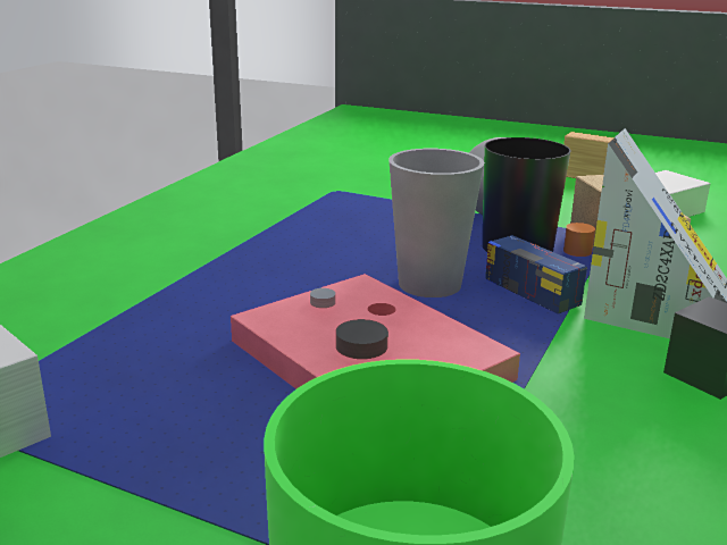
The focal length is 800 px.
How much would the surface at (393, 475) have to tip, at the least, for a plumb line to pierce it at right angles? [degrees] 89 degrees
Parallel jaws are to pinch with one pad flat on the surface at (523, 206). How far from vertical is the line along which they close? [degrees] 87 degrees
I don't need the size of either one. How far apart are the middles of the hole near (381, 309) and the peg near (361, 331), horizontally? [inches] 2.1 inches
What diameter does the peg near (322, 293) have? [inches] 0.7 inches
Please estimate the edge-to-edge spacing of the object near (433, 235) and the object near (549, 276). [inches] 0.7 inches
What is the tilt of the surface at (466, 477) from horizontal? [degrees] 89 degrees
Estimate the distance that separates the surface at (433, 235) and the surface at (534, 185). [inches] 4.4 inches
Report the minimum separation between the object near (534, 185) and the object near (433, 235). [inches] 1.8 inches
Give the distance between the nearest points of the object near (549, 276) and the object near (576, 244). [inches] 2.7 inches
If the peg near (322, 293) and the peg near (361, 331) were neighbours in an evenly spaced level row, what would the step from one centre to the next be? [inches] 2.6 inches
